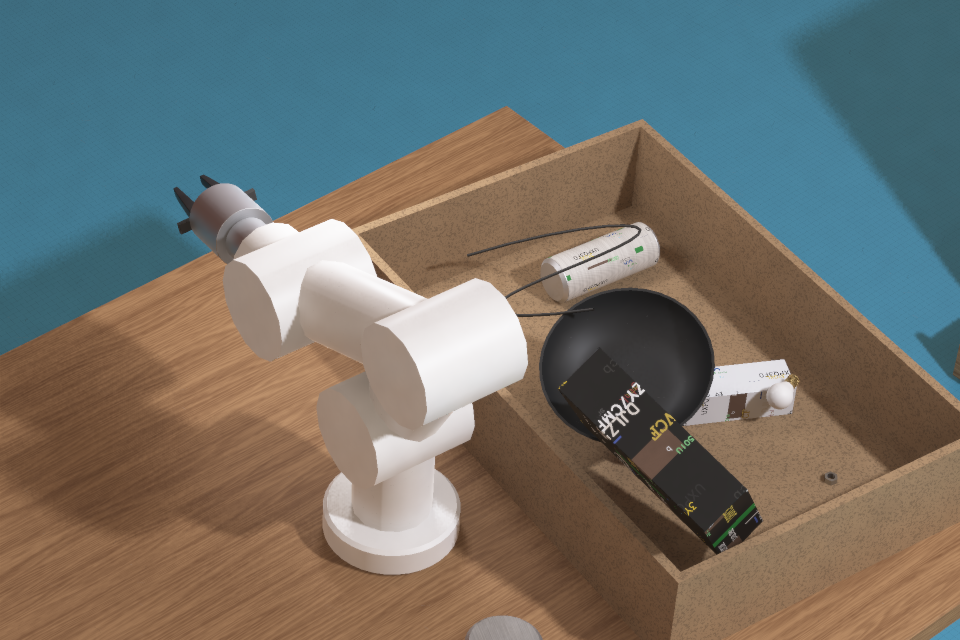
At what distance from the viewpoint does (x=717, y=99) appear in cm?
429.7

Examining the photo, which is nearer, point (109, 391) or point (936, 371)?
point (109, 391)

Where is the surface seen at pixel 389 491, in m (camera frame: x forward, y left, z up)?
(2.621, 0.089, -0.169)

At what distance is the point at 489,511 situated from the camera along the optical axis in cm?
273.6

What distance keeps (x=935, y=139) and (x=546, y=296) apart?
1.442 meters

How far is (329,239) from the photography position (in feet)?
8.535

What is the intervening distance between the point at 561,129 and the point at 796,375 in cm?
137.4

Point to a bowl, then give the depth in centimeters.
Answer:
(637,345), 279.5 centimeters

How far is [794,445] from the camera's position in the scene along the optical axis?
282.7 cm

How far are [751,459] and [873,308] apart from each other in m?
1.172

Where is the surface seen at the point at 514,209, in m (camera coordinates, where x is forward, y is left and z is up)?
(2.997, -0.039, 0.124)

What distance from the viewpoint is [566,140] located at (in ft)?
13.768

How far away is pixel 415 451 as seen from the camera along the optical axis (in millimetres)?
2570

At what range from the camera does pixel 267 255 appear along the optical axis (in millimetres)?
2579

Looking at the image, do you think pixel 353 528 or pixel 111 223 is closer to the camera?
pixel 353 528

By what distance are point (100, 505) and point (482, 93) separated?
5.590 ft

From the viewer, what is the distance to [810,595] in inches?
105.10

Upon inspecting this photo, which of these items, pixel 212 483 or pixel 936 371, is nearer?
pixel 212 483
